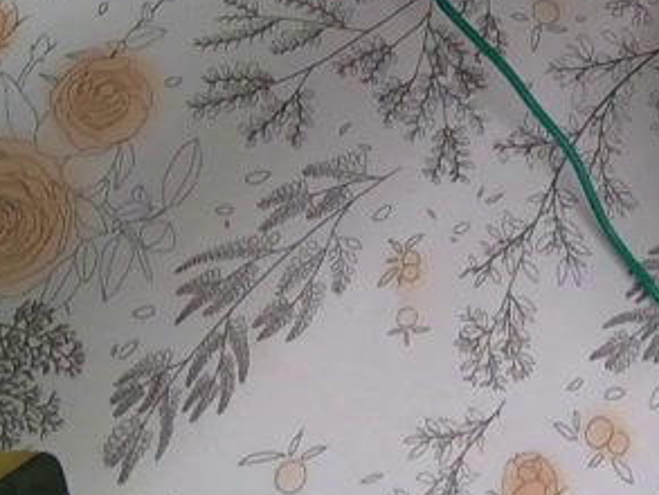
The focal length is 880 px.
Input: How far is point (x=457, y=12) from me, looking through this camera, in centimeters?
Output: Point (x=457, y=12) sits about 26.8 cm away.
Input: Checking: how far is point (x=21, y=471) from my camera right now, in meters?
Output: It's 0.091 m away.
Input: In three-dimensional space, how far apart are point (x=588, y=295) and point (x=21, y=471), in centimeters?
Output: 19.6 cm
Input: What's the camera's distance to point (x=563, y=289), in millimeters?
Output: Estimated at 255 mm.
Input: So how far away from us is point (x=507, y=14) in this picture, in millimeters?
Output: 270 mm from the camera.
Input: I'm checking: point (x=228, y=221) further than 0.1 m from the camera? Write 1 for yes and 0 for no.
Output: 1
